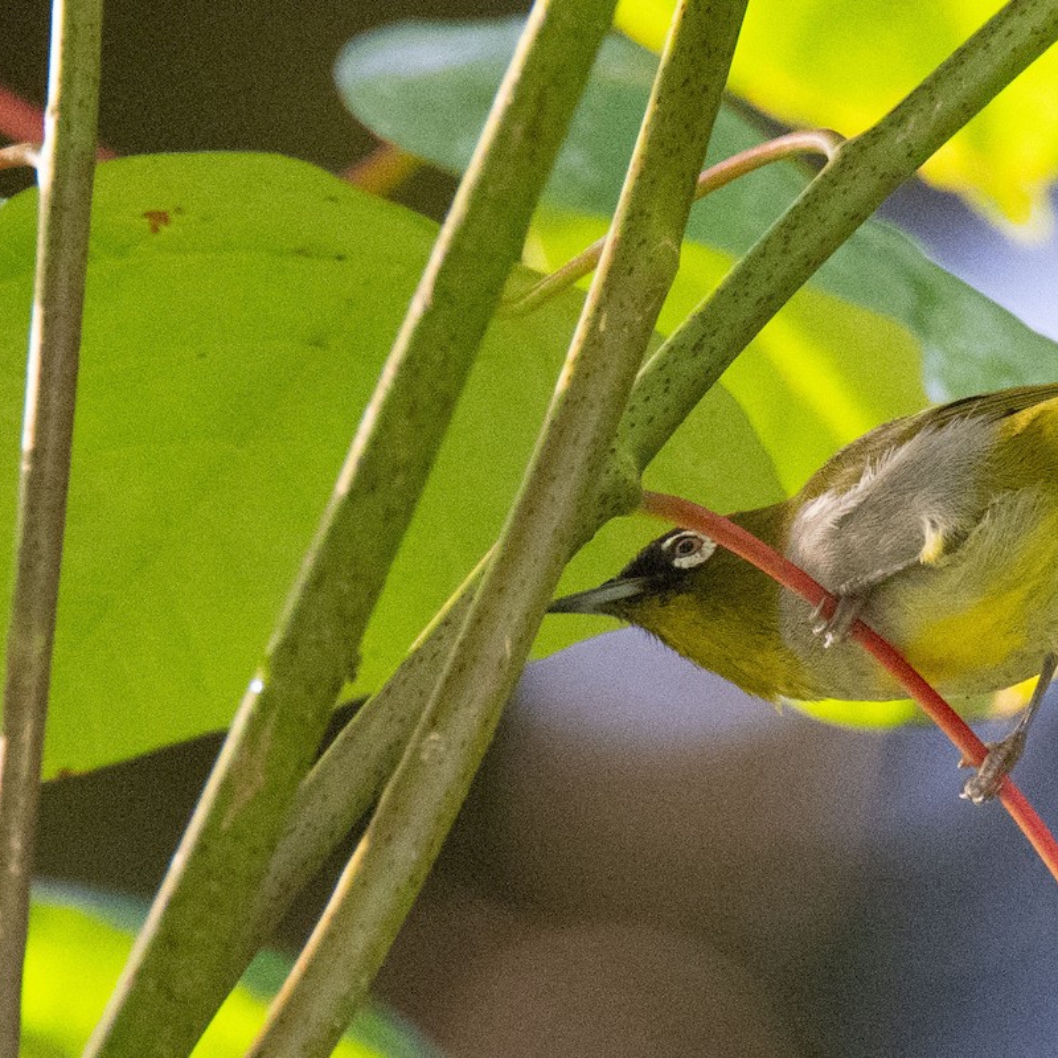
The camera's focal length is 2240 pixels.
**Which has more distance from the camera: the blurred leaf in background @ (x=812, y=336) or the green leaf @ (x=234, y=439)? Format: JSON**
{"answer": "blurred leaf in background"}

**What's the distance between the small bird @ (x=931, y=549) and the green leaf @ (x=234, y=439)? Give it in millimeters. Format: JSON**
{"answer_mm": 100}

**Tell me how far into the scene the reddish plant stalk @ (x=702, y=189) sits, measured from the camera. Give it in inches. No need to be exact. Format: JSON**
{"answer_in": 10}

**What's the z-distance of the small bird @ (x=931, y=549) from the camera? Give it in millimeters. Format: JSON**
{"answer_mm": 324}

